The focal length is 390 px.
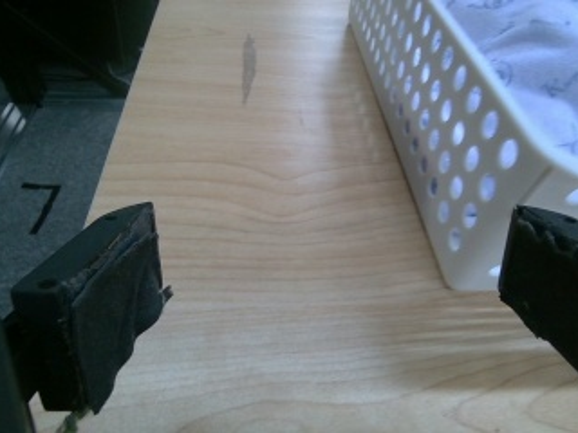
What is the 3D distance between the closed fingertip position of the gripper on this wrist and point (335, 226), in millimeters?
76

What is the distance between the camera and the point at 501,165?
0.415 ft

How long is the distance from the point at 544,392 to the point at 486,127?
10.2 cm

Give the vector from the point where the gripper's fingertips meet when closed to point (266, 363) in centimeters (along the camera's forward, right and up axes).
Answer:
(3.0, -1.8, -4.6)

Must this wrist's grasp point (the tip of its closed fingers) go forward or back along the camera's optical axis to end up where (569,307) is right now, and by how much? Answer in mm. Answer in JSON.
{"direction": "back", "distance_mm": 38}

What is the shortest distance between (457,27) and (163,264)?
154 mm

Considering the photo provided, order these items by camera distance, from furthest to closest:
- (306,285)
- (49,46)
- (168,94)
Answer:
(49,46) → (168,94) → (306,285)

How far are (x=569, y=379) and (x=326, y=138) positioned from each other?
6.35 inches

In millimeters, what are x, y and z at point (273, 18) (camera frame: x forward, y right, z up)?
(325, -13, 164)

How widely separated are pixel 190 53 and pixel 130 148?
0.348 feet

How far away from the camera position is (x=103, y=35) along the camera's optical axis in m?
1.17

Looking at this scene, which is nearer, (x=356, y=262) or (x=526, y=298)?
(x=526, y=298)

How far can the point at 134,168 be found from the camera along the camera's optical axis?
0.657 ft

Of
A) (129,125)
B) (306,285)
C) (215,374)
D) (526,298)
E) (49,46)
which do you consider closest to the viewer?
(526,298)

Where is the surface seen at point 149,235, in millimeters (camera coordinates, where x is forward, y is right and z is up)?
(87, -31, -4)

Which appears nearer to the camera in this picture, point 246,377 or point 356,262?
point 246,377

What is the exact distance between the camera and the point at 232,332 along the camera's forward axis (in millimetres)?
150

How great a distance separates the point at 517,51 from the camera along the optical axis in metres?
0.20

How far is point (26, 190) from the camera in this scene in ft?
3.27

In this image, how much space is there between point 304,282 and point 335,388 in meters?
0.04

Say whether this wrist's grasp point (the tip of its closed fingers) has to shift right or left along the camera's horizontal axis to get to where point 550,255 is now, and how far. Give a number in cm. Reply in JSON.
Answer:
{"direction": "right", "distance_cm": 4.3}

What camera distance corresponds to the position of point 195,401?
133 millimetres

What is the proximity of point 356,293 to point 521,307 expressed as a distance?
82mm

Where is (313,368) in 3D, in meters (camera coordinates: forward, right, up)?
(0.144, 0.009, -0.056)

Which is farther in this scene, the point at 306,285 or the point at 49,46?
the point at 49,46

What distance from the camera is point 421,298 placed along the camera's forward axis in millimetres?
167

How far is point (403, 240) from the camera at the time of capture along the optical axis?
18.6 cm
